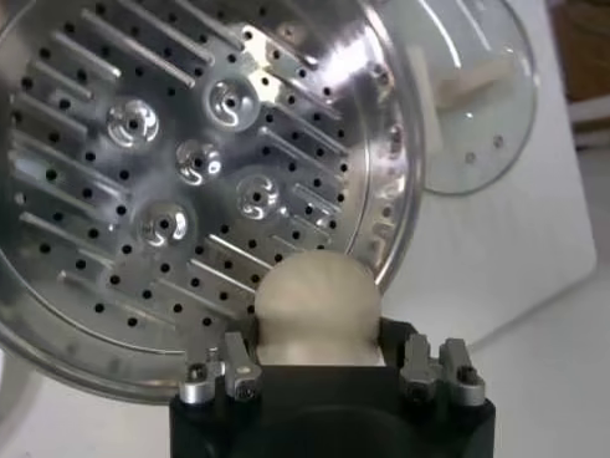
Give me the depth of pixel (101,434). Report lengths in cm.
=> 42.2
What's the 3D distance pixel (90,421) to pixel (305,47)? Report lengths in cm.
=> 41.8
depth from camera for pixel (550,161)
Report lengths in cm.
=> 59.3
